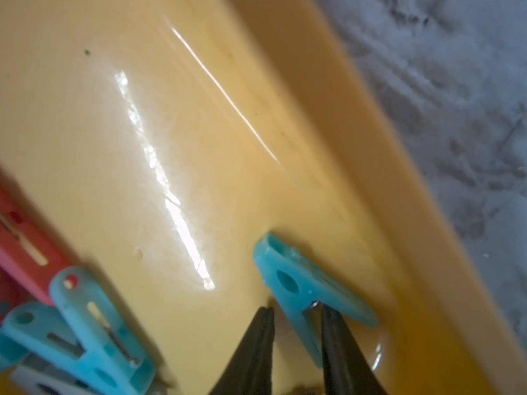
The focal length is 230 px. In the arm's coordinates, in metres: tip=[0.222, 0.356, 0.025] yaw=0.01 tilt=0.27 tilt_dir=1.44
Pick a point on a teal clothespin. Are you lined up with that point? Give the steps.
Teal clothespin: at (302, 288)
Going straight down, the gripper lands at: (300, 319)
Error right in the picture ≈ 0.001 m
Error up in the picture ≈ 0.015 m
Picture right, in the arm's axes = (cos(yaw), sin(yaw)) = (cos(0.01), sin(0.01)) = (1.000, 0.010)
Picture up, in the arm's axes = (-sin(yaw), cos(yaw)) = (-0.010, 1.000)
Move = error right × picture right + error up × picture up = 0.001 × (1.000, 0.010) + 0.015 × (-0.010, 1.000) = (0.001, 0.015) m
Goal = tip + move = (0.222, 0.356) + (0.001, 0.015) = (0.223, 0.371) m
Length of the move = √(0.001² + 0.015²) = 0.015 m
Lined up (within 0.02 m)? 0.015 < 0.02, so yes
